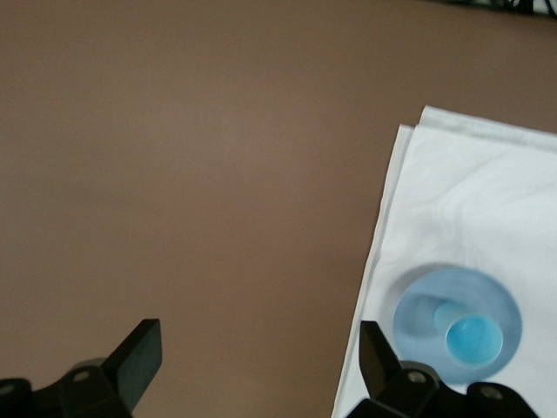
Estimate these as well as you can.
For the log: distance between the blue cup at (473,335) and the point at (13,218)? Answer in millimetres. approximately 839 millimetres
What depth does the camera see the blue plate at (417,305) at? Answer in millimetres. approximately 557 millimetres
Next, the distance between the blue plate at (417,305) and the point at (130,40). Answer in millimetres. approximately 665 millimetres
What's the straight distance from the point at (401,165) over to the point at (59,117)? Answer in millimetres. approximately 611 millimetres
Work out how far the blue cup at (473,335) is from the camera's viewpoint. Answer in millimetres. approximately 512 millimetres
